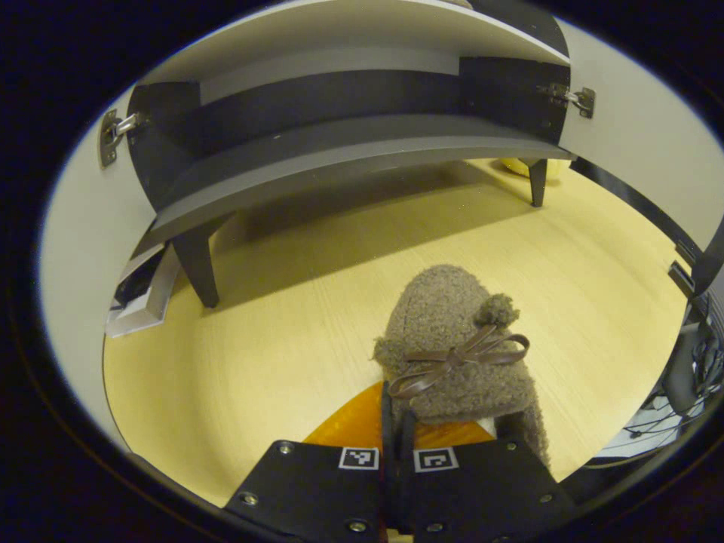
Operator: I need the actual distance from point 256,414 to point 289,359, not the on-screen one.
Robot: 6.3 cm
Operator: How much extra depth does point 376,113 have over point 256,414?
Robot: 18.9 cm
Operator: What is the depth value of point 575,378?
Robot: 11.7 cm
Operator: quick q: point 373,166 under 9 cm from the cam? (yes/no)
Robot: no
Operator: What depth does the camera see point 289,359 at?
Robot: 18.0 cm
